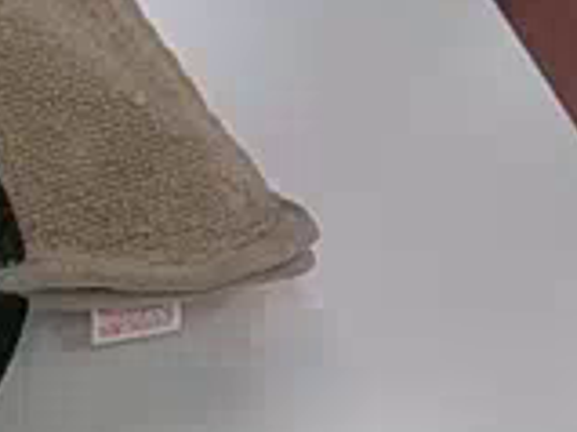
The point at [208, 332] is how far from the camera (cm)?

24.4 cm

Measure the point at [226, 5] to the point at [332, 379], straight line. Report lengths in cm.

16.3 cm

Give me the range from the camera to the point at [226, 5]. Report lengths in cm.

33.1 cm

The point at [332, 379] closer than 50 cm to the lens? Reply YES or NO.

YES

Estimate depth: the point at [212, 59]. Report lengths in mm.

310 mm

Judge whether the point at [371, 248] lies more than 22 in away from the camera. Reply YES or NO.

NO

